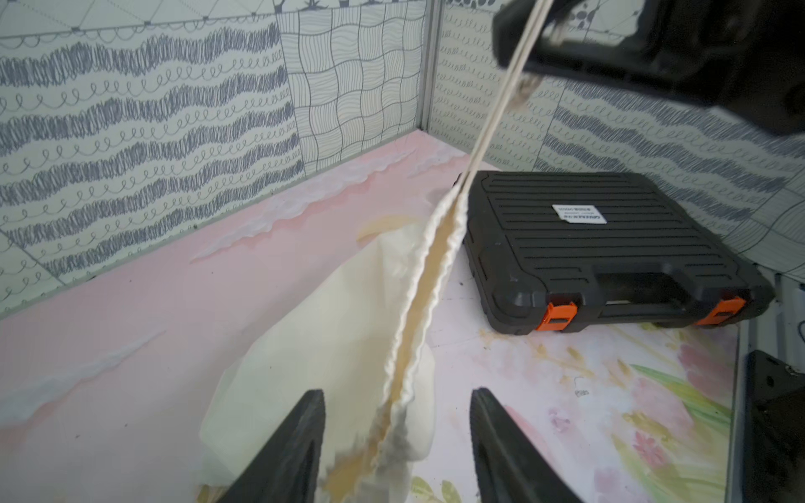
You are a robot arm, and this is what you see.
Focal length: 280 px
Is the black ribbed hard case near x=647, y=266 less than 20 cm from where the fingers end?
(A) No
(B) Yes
A
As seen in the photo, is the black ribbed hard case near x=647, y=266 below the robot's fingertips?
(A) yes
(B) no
B
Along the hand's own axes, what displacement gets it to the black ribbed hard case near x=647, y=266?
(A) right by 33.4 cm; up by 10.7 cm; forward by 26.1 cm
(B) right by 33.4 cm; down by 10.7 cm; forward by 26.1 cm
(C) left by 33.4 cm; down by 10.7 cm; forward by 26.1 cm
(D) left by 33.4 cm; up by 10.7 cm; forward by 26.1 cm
B
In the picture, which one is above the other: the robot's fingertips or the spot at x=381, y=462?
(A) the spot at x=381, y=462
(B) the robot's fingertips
B
